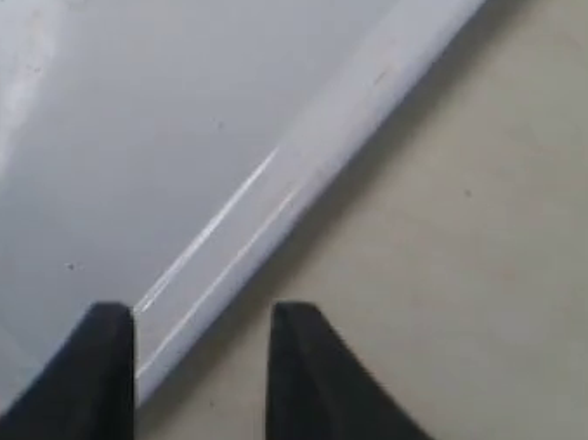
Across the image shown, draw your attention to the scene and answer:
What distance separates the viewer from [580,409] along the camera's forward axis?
0.739 feet

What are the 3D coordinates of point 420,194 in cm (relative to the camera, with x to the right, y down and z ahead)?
(3.4, -0.7, 23.7)

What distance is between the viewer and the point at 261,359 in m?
0.231

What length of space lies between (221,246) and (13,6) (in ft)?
0.329

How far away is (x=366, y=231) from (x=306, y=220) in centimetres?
1.6

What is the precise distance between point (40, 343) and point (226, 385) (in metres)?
0.051

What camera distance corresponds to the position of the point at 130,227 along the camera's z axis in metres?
0.235

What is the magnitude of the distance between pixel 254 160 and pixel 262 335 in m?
0.047

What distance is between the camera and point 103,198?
23.8 cm

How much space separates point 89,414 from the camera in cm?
8.6

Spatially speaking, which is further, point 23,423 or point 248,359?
point 248,359

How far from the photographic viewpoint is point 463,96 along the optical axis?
241 millimetres

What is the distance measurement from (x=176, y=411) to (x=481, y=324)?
0.082 m

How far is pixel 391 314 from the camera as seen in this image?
0.760 ft

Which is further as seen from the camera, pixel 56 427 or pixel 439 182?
pixel 439 182

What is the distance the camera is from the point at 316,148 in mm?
233

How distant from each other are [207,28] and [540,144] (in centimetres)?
9.8

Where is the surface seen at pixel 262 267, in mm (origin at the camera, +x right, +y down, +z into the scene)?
(-8, 13, 232)

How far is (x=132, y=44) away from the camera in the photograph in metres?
0.246

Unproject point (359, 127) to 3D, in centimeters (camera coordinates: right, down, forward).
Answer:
(1.8, -2.5, 23.2)

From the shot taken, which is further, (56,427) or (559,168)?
(559,168)
